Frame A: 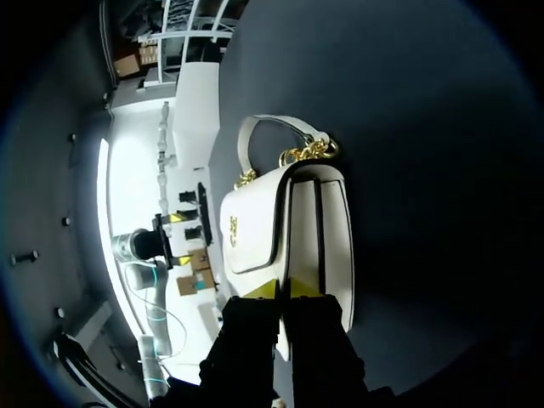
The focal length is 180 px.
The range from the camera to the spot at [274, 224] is 11.2 cm.
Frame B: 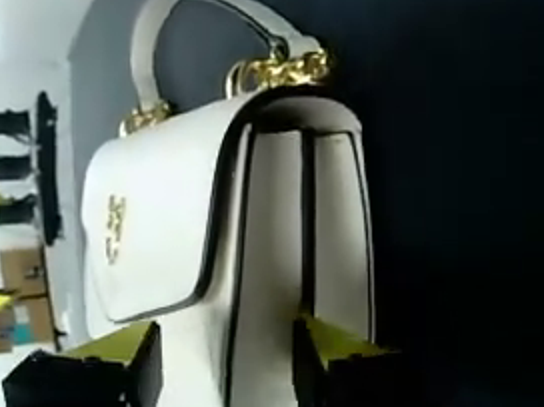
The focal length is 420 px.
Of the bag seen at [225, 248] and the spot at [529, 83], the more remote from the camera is the bag seen at [225, 248].
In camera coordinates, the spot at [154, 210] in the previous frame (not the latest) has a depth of 226.2 cm.
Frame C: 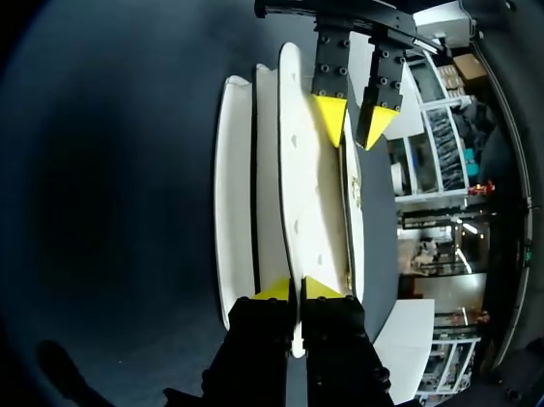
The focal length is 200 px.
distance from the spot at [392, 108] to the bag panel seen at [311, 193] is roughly 9.1 cm
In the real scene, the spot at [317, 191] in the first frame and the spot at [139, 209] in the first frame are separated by 299.1 cm, point to point.
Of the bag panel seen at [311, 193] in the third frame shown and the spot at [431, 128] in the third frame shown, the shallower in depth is the bag panel seen at [311, 193] in the third frame shown.
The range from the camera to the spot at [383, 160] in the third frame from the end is 8.9 cm.
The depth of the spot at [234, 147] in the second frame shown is 11.3 cm.
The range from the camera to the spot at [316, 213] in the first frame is 11.9 cm.
